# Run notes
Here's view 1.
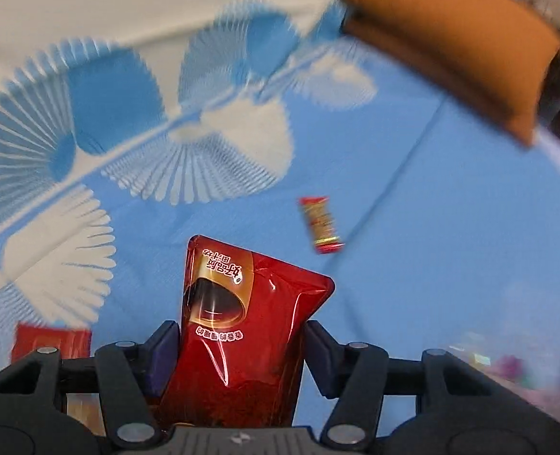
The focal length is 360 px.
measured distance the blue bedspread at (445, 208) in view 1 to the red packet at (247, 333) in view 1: 15.2 inches
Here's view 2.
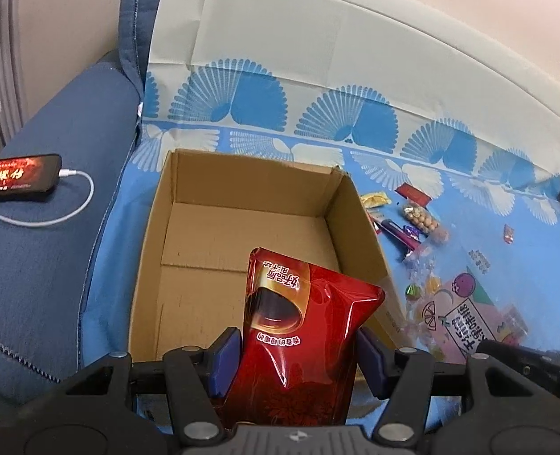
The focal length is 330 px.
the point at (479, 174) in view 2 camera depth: 35.3 inches
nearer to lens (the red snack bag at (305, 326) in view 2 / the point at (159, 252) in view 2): the red snack bag at (305, 326) in view 2
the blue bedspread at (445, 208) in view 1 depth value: 17.2 inches
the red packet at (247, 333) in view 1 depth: 5.3 inches
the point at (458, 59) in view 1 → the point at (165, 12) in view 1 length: 23.2 inches
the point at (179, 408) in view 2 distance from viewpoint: 2.5 inches
